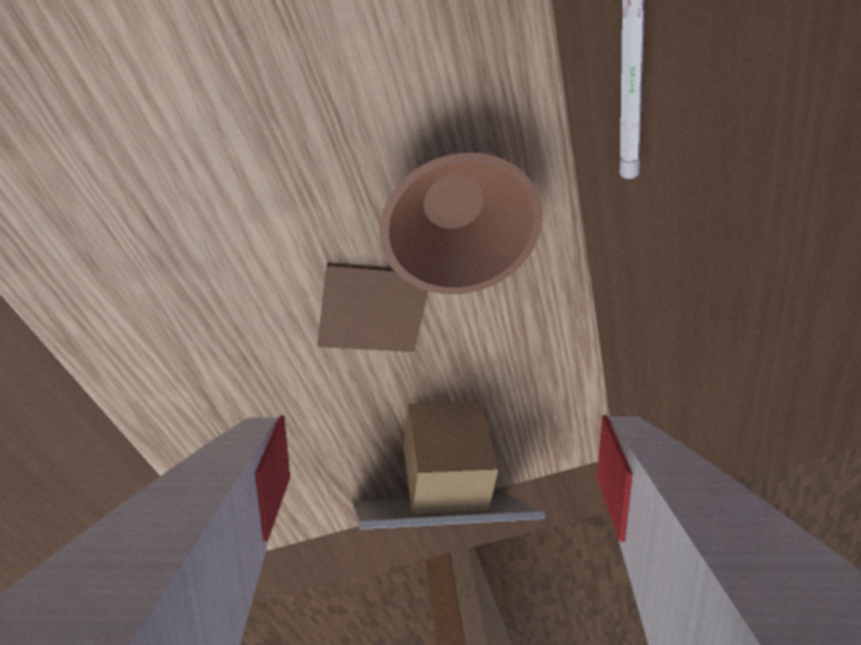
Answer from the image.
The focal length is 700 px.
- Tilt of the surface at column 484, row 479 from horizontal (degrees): 0 degrees
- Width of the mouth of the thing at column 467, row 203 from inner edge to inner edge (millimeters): 72 mm
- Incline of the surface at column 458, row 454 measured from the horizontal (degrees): 90 degrees
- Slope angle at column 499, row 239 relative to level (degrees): 51 degrees
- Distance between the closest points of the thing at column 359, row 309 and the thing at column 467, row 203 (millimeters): 19 mm
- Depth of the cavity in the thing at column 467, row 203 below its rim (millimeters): 26 mm
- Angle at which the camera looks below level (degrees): 49 degrees
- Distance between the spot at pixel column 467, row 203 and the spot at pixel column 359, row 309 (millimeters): 88 mm
